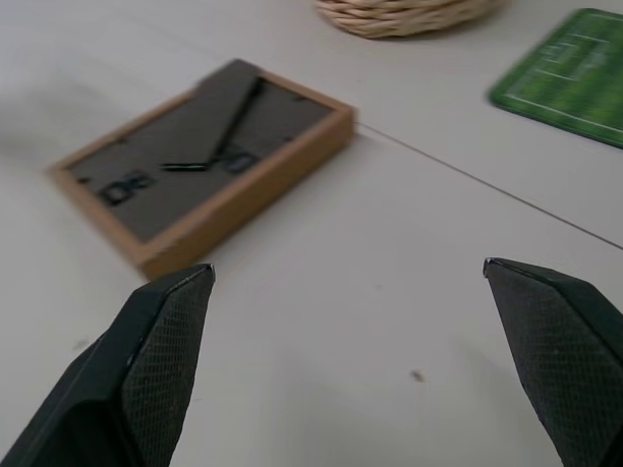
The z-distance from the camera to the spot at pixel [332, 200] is 9.0 inches.
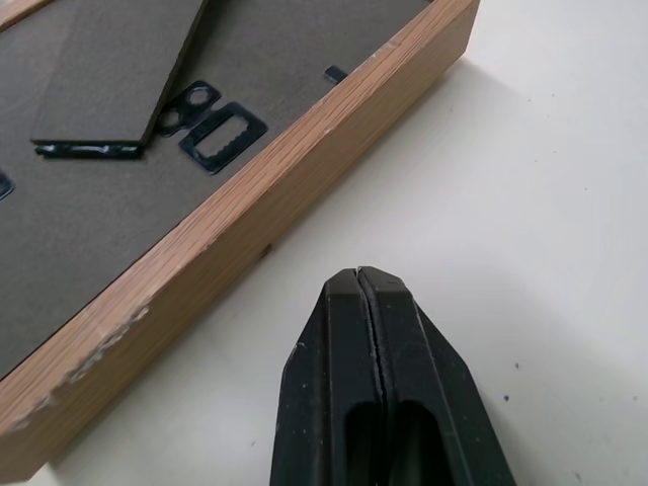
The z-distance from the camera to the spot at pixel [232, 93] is 4.8 inches.
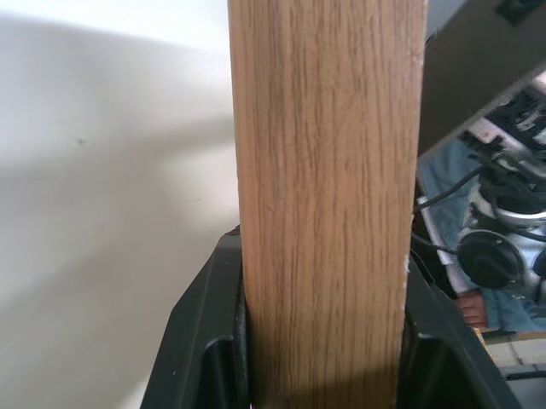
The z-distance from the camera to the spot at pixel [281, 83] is 2.3 inches.
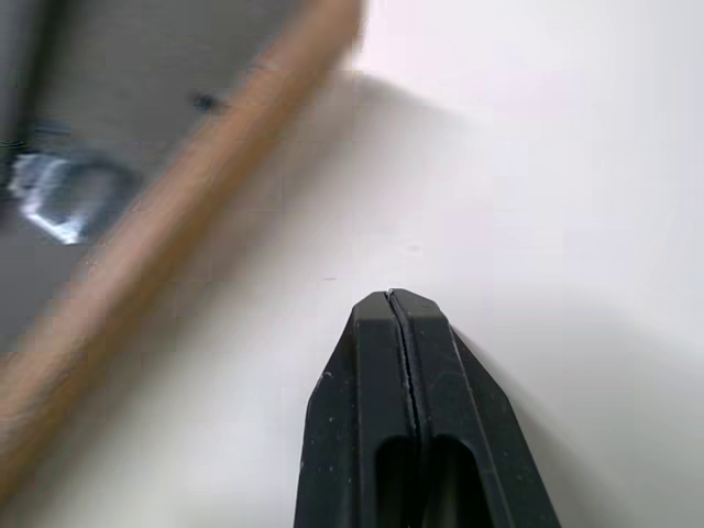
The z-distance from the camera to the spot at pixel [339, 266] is 4.2 inches.
